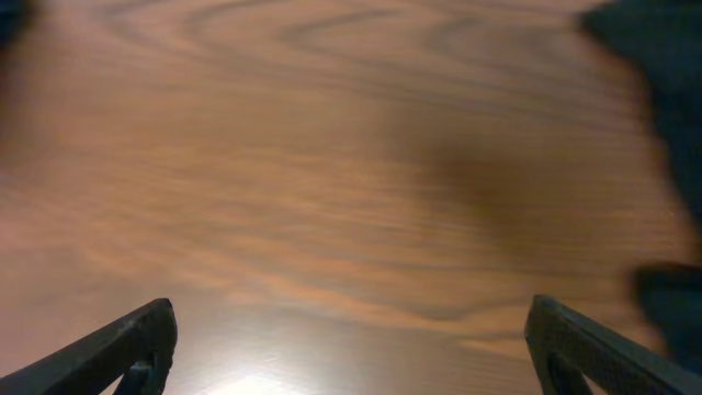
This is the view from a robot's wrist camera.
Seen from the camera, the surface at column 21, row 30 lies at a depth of 36.8 centimeters.
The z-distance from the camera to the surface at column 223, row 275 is 29.0 centimeters.
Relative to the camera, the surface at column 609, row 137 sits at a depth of 29.6 centimeters.
